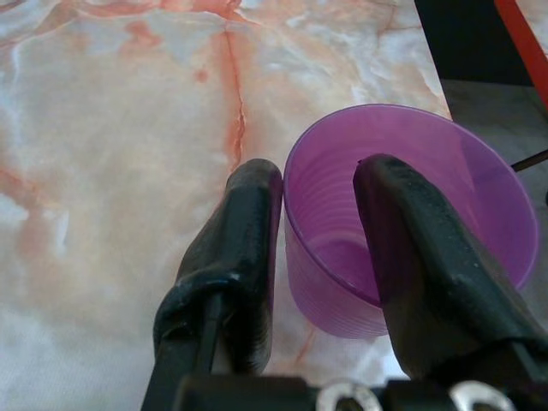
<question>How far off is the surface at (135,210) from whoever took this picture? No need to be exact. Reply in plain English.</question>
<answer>The surface at (135,210) is at a depth of 0.18 m.</answer>
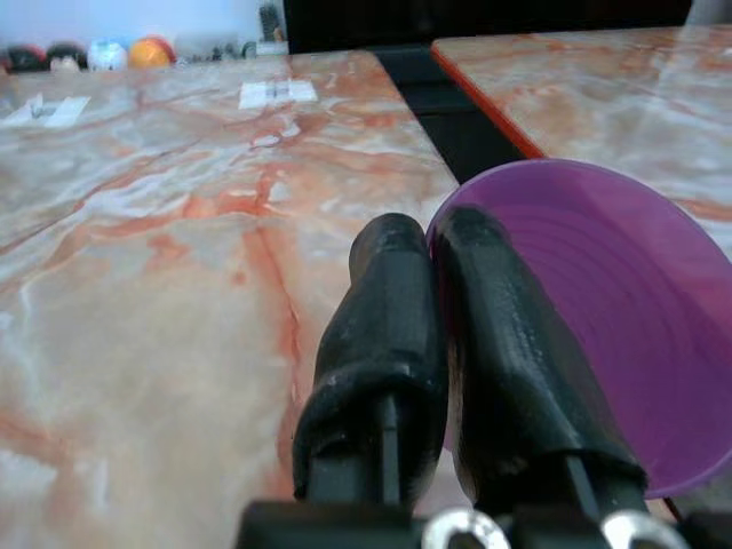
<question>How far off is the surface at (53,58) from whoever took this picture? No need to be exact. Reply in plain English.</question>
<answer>The surface at (53,58) is at a depth of 1.17 m.</answer>
